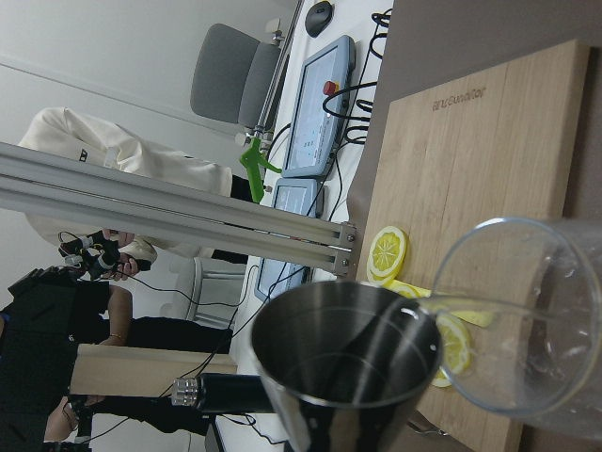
Q1. Which is at a greater distance from the camera, the surface at column 468, row 192 or the surface at column 157, row 45?
A1. The surface at column 157, row 45

Q2. Of the surface at column 431, row 327 and the surface at column 175, row 26, which has the smaller depth?
A2. The surface at column 431, row 327

Q3. delta depth the surface at column 520, row 121 vs the surface at column 486, row 287 in millimeters? Roughly is fine. Write numbers in words.
A3. One hundred ninety-two millimetres

